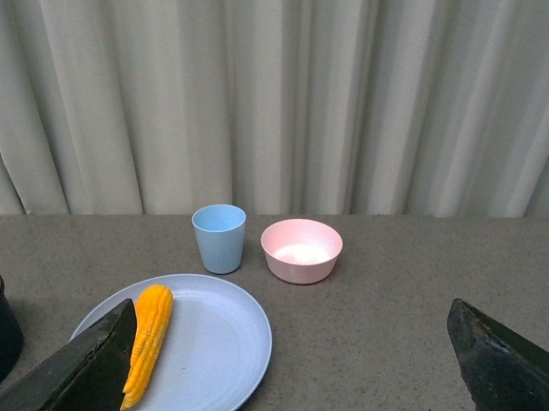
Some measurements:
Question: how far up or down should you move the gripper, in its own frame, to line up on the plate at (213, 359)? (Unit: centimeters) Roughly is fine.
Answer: down: 27 cm

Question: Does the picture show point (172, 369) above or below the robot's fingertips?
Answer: below

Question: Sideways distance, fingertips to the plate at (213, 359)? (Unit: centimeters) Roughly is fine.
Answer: left: 5 cm

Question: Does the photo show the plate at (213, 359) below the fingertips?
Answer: yes

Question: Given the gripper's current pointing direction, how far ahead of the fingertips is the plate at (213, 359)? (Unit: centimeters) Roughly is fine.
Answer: approx. 21 cm

